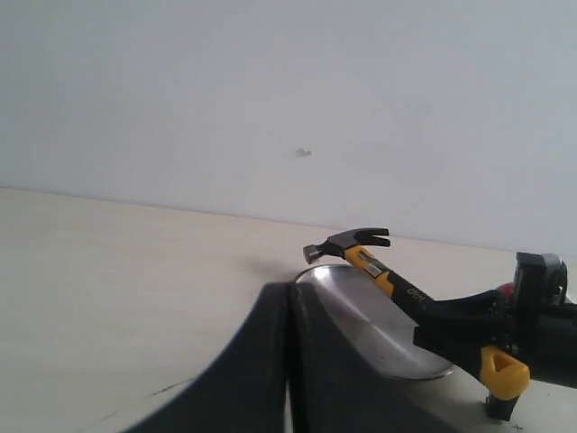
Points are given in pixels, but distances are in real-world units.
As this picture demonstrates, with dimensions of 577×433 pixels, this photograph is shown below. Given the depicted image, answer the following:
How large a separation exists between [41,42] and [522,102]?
699mm

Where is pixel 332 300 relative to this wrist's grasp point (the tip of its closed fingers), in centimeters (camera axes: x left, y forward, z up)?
(-5.3, 41.9, -9.5)

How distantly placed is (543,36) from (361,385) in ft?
2.459

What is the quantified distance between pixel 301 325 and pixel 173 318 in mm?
390

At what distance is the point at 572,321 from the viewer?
0.315 metres

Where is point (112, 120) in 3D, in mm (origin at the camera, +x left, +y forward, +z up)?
(245, 626, 107)

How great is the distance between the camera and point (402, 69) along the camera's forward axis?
2.149 feet

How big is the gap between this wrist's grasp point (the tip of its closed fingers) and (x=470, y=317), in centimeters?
27.6

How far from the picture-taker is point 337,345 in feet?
0.278

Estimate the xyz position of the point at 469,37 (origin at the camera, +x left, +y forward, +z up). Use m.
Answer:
(-0.265, 0.650, 0.231)

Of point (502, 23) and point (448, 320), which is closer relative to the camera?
point (448, 320)

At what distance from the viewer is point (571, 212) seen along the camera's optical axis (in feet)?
2.650

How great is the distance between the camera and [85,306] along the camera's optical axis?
442 millimetres

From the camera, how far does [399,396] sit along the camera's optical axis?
0.227 ft

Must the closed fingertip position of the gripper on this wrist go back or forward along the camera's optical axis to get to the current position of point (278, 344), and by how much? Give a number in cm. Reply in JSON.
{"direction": "back", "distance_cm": 3.4}

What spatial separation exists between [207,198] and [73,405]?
39.1 cm

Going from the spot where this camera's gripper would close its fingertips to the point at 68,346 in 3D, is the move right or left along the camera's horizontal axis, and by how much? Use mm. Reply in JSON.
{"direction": "left", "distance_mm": 191}

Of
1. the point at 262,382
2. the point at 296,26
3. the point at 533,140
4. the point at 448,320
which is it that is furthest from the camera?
the point at 533,140

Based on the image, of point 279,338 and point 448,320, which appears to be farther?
point 448,320

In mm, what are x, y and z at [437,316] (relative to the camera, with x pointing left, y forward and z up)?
(-123, 365, -98)

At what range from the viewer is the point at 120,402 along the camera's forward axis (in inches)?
13.64

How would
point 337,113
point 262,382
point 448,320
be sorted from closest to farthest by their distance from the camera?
1. point 262,382
2. point 448,320
3. point 337,113

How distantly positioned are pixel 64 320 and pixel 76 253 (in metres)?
0.126

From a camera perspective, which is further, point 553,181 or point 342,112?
point 553,181

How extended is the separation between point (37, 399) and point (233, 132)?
0.420 meters

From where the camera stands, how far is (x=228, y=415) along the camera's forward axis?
2.43 inches

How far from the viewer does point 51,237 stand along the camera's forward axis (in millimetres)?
549
